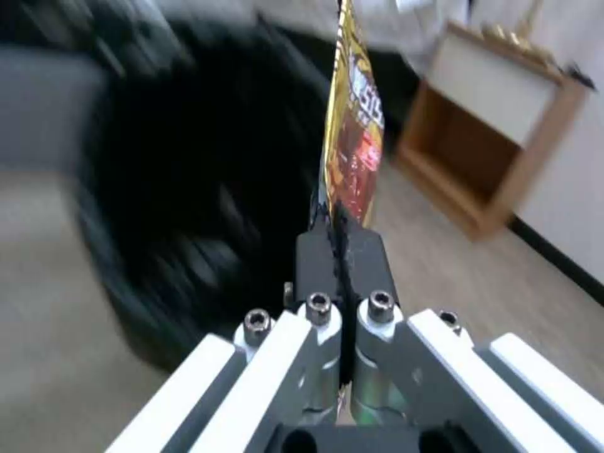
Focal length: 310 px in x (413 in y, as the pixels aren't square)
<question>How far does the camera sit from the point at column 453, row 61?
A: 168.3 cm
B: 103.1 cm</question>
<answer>B</answer>
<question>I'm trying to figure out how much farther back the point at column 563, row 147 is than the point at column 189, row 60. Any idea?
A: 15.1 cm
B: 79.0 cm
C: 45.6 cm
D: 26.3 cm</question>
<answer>B</answer>
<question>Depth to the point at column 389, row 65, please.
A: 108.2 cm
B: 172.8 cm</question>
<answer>A</answer>
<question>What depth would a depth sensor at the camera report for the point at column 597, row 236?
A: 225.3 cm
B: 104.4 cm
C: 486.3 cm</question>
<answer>B</answer>
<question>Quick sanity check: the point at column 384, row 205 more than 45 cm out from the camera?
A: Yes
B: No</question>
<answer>A</answer>
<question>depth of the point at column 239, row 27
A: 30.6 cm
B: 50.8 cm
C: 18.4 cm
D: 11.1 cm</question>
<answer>A</answer>
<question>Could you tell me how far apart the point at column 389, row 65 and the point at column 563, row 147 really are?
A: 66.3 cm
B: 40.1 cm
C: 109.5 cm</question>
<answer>A</answer>
